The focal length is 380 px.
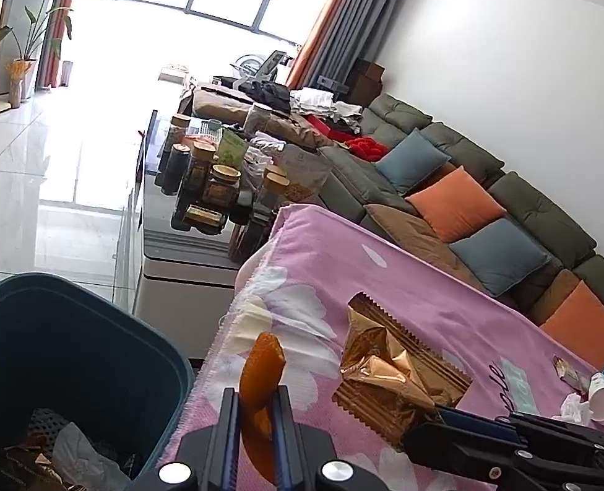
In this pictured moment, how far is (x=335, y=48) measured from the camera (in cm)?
350.6

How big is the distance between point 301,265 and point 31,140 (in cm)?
239.6

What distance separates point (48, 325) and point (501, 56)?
9.997 ft

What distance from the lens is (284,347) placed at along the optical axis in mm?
251

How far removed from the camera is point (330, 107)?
9.822ft

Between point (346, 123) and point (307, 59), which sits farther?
point (307, 59)

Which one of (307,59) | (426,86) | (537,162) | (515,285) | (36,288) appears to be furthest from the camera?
(307,59)

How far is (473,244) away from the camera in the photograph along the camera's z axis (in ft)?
5.809

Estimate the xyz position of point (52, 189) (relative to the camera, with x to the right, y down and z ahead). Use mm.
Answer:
(-1218, -324, 1586)

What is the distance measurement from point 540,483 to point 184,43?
5109 millimetres

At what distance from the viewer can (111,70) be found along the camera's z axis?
3.813 m

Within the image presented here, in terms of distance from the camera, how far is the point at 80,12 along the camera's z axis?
11.078ft

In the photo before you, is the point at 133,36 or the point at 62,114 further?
the point at 133,36

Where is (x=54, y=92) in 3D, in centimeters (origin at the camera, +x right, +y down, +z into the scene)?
(-222.2, -153.5, 279.8)

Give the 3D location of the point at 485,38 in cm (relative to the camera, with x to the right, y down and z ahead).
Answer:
(148.4, -168.0, 243.5)

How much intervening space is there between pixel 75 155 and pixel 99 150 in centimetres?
20.1

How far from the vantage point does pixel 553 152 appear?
6.149 ft

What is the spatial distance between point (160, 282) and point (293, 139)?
5.883 feet

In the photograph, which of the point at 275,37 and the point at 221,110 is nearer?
the point at 221,110

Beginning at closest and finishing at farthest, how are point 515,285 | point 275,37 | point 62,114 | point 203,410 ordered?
1. point 203,410
2. point 515,285
3. point 62,114
4. point 275,37

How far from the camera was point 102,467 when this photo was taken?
0.867 feet

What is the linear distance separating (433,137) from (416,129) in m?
0.129

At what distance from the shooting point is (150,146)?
1414 millimetres
